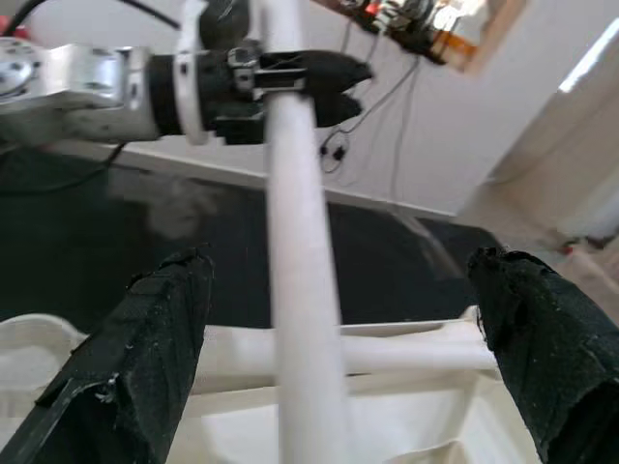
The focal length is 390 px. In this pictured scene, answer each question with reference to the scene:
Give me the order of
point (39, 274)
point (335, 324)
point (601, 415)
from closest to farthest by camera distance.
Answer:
1. point (601, 415)
2. point (335, 324)
3. point (39, 274)

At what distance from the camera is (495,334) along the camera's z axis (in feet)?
0.290

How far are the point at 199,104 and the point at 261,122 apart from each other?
0.039 meters

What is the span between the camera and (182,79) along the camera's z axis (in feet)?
0.772

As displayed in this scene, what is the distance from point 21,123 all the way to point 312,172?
0.178 m

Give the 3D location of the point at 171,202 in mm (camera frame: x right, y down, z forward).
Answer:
(-171, -33, 486)

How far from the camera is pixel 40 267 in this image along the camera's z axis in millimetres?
348

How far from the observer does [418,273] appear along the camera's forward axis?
0.613 metres

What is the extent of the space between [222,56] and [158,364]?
213 mm

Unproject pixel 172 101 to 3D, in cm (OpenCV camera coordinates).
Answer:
(-8.4, -7.8, 24.0)

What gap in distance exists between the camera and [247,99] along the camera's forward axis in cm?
24.2

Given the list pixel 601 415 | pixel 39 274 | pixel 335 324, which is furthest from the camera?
pixel 39 274

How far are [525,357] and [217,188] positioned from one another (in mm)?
509

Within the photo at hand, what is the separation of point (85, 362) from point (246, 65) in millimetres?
210

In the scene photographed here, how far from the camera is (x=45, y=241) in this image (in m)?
0.370

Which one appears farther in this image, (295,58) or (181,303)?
(295,58)

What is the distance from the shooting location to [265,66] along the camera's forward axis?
0.768ft

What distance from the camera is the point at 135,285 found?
0.079m

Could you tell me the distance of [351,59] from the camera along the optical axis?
0.805 ft

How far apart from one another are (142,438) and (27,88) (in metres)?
0.238

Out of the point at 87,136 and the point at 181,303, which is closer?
the point at 181,303

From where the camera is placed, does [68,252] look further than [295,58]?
Yes

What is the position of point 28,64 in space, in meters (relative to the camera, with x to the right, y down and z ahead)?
(-0.162, -0.095, 0.226)
